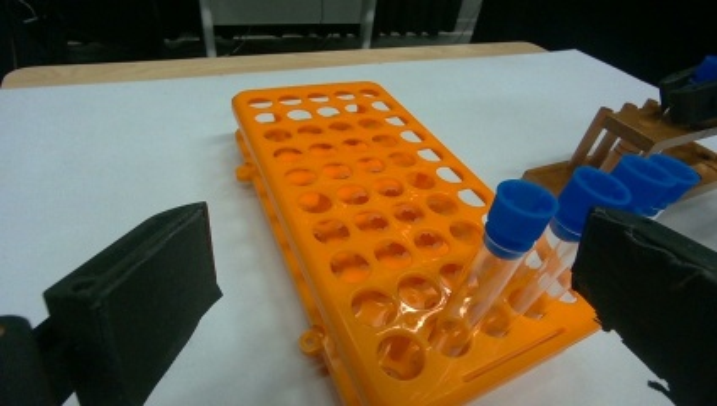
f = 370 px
Q: farther from camera: the orange rack at (377,203) or the blue cap at (523,207)?
A: orange rack
Q: The blue cap at (523,207): how long? I need it in millimetres.
A: 22
